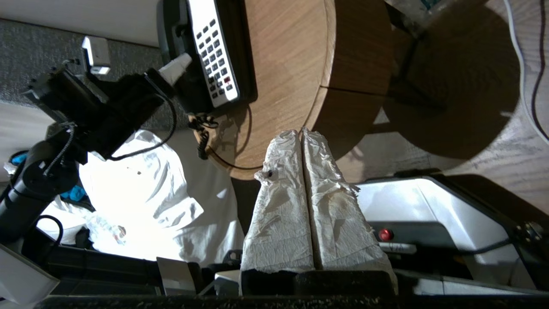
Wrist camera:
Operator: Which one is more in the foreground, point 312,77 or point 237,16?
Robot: point 312,77
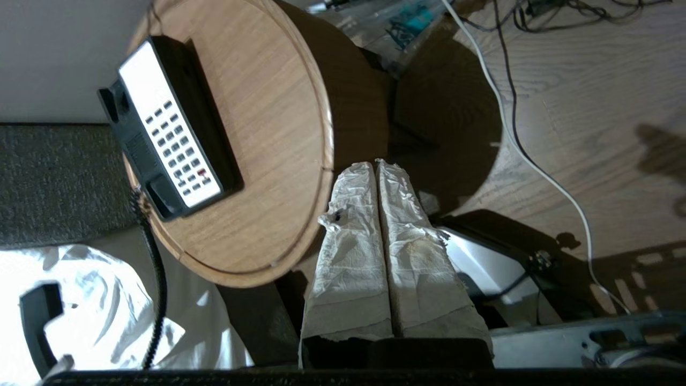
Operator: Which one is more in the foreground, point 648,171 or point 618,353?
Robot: point 618,353
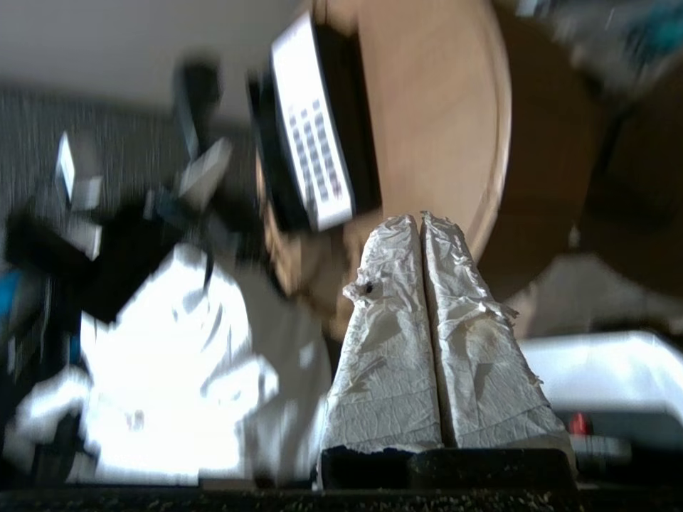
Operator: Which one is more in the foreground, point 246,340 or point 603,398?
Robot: point 603,398
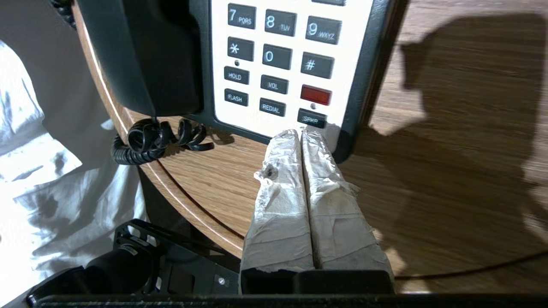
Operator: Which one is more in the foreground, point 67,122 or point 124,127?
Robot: point 124,127
